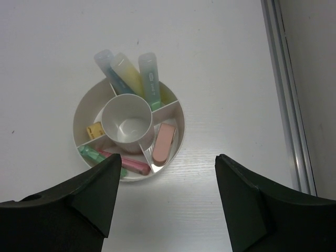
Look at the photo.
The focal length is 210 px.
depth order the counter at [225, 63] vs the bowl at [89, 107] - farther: The counter
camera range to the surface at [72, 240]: 8cm
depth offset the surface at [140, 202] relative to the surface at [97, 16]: -9cm
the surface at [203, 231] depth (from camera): 33cm
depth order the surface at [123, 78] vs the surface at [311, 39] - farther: The surface at [311, 39]
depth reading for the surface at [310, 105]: 40cm
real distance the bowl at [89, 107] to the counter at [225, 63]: 27cm
